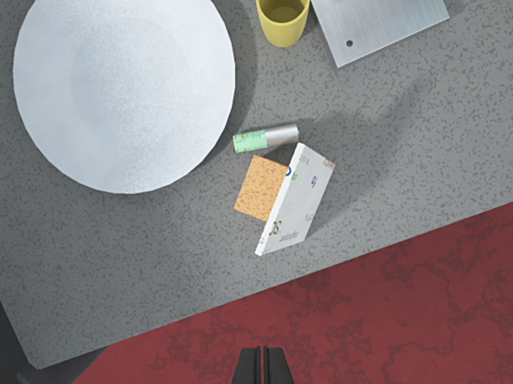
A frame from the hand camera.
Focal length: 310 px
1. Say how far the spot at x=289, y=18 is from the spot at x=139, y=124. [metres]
about 0.190 metres
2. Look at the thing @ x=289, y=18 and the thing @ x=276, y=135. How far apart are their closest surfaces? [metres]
about 0.078 metres
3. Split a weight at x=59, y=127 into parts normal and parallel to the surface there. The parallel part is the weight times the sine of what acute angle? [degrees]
about 24 deg
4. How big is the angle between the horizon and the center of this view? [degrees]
about 82 deg
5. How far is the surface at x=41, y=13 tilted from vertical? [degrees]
about 66 deg
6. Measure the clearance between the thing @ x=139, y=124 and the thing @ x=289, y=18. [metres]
about 0.033 metres
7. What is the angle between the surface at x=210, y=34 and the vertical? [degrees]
about 66 deg
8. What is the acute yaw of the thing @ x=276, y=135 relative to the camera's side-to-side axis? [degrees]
about 10 deg
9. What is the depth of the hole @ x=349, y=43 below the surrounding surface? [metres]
about 0.008 metres
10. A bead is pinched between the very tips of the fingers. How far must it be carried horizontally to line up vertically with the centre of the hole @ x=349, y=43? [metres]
about 0.188 metres
